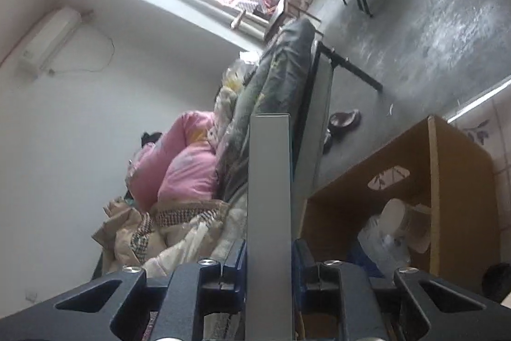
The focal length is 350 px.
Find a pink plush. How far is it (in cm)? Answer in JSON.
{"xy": [191, 127], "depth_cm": 136.1}
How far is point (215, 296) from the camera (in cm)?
9.1
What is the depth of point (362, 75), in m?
1.483
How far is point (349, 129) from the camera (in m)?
1.604
